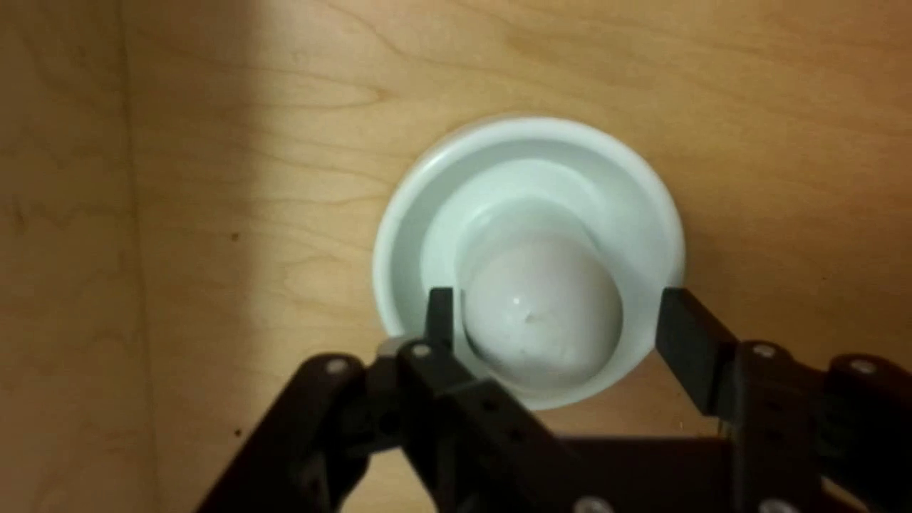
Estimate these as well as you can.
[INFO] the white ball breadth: 1.6 in.
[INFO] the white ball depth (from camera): 5.0 in.
